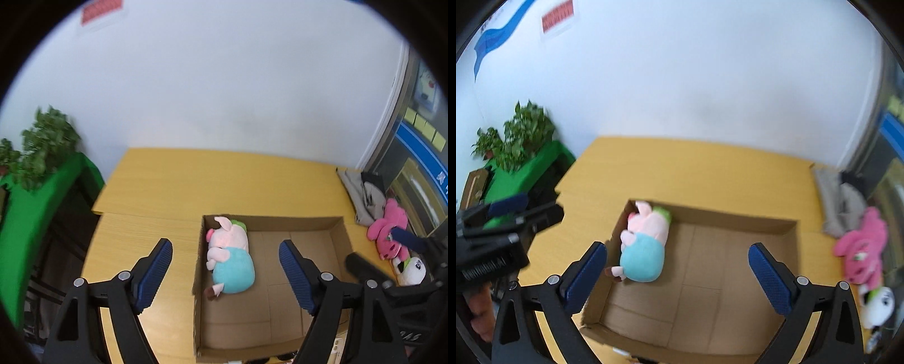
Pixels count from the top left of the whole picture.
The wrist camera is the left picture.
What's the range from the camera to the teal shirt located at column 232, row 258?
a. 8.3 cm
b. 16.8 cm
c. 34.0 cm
c
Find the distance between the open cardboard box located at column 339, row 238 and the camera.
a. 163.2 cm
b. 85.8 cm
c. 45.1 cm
c
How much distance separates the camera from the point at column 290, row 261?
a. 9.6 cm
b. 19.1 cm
a
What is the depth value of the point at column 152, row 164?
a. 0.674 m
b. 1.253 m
a
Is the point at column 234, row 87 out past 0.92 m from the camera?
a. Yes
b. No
b
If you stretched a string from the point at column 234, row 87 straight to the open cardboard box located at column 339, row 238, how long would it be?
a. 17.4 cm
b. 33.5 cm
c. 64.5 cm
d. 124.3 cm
c
